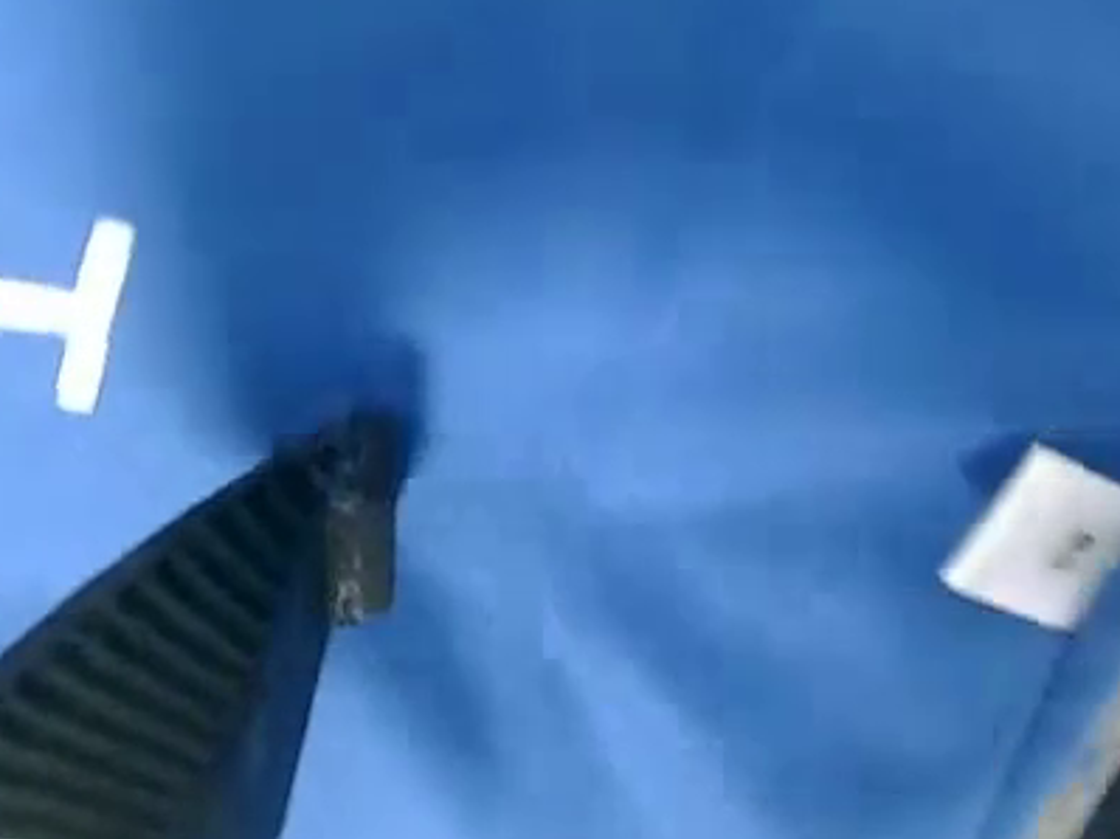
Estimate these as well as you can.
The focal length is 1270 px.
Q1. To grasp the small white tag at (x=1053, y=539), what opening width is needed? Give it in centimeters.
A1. 1.6 cm wide.

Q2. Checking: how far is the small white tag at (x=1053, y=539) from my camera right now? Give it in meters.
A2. Maybe 0.139 m.

